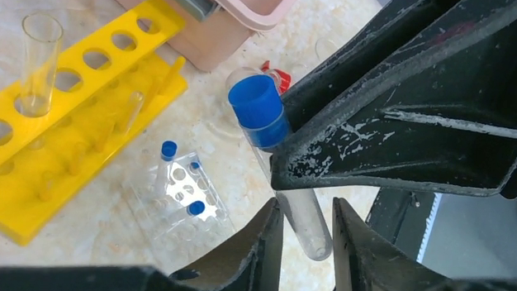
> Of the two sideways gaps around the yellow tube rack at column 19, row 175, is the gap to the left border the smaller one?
yes
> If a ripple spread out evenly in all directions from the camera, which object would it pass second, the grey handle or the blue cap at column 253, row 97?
the grey handle
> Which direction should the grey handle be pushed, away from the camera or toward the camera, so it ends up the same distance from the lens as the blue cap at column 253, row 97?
toward the camera
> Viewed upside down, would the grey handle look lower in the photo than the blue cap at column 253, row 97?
yes
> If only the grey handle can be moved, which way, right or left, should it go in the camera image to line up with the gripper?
right
